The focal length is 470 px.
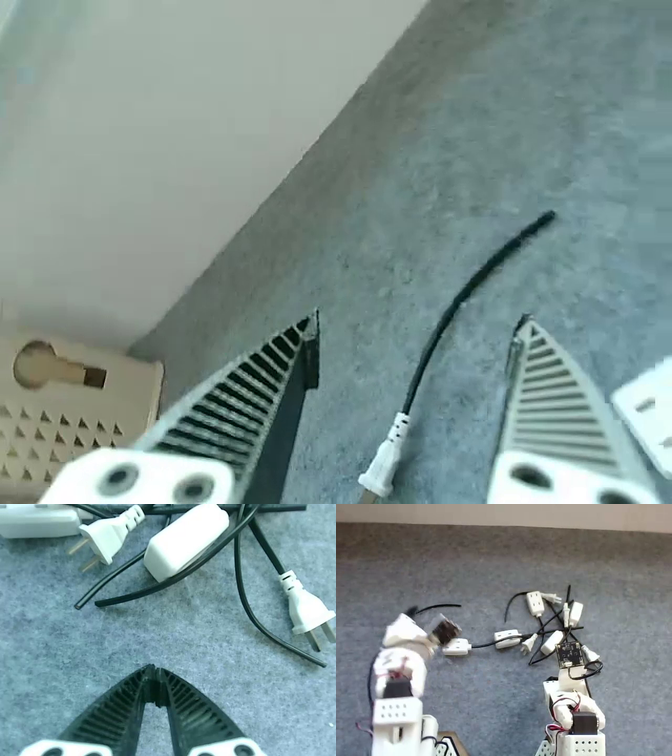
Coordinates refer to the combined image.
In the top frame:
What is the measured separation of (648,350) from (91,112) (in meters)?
0.428

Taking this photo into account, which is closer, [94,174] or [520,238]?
[520,238]

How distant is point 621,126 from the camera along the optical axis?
0.705 ft

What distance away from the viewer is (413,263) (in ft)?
0.904

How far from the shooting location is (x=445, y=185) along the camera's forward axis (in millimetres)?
281

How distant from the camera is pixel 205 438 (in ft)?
0.277

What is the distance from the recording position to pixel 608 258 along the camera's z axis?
197mm

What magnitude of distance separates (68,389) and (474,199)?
1.274ft

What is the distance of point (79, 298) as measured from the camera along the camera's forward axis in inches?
21.60

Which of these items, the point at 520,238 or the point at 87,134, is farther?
the point at 87,134

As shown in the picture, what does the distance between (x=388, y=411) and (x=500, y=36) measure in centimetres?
23.5

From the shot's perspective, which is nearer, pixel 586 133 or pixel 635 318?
pixel 635 318

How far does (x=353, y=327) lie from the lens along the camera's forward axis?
0.290 m

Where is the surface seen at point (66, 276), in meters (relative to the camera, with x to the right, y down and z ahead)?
(-0.296, 0.026, 0.523)

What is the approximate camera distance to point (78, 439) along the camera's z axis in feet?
1.346

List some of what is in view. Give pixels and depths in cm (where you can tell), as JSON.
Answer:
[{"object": "loose white two-prong plug", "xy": [381, 467], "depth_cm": 23.5}, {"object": "pale wall", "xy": [158, 126], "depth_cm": 42.4}, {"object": "black cord", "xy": [473, 283]}]

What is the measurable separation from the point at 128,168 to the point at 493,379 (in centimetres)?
37.9

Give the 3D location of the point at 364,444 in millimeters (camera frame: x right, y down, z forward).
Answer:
(15, 100, 249)
